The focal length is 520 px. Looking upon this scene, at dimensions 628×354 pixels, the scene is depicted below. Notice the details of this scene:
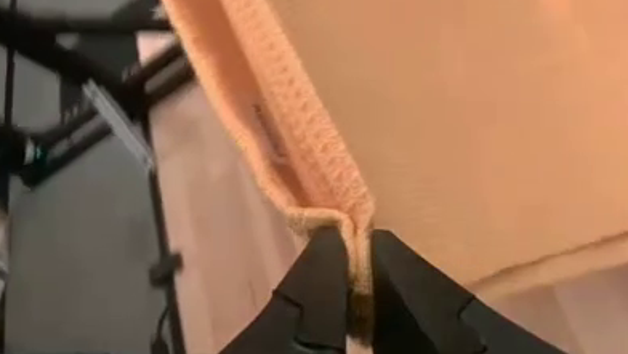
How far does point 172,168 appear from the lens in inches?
29.88

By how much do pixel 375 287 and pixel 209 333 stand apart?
593 millimetres

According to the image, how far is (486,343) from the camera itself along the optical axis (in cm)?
6.3

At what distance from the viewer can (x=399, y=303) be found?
7.6 centimetres

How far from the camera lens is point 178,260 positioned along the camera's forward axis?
696 millimetres

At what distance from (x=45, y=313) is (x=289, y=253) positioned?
1829mm

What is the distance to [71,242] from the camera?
2100 mm

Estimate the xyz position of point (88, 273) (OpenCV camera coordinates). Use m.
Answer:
(-0.862, 0.367, 1.985)

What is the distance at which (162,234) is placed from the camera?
2.387 ft

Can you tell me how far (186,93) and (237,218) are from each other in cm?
24.0

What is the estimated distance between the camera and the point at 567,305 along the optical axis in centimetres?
46.0

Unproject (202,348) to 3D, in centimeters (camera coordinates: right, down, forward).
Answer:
(-13.6, 20.9, 63.6)

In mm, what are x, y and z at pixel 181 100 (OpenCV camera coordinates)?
(-203, -119, 792)

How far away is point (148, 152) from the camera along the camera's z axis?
778 mm

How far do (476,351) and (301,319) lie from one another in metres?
0.022

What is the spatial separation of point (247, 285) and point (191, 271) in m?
0.095

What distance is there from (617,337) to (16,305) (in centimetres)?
233.4

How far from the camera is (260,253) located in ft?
2.090
